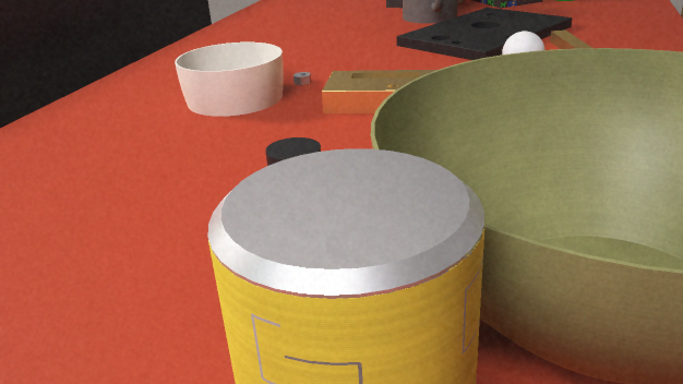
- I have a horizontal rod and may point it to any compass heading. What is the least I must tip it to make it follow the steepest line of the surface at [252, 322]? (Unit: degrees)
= 90
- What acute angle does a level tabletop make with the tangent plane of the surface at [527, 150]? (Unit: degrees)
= 56
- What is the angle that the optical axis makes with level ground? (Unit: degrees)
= 28
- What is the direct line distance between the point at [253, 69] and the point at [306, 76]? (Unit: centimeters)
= 8.8
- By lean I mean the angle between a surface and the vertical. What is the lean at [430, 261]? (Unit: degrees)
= 45
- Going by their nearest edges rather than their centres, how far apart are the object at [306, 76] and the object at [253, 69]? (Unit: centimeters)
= 1.8
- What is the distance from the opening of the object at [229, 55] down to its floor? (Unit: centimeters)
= 3.3
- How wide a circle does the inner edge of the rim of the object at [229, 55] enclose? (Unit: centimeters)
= 9.3
